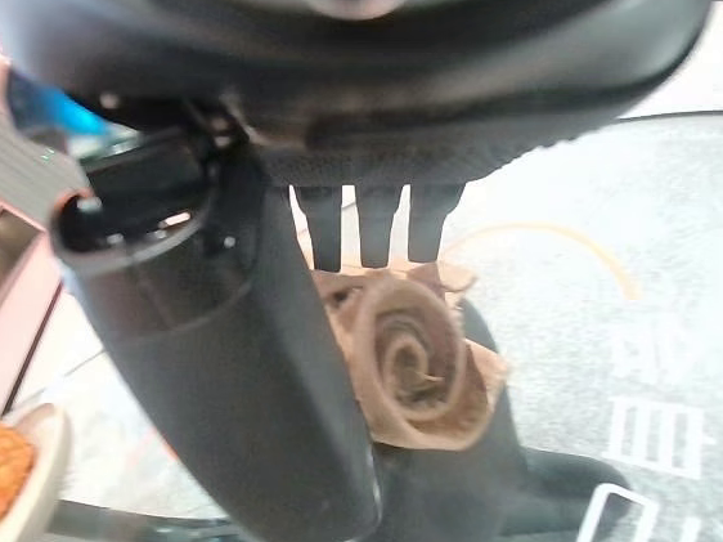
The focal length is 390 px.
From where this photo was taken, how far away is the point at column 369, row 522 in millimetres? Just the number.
90
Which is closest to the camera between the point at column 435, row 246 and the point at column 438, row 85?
point at column 438, row 85
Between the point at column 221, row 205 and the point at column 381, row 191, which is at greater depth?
point at column 381, row 191
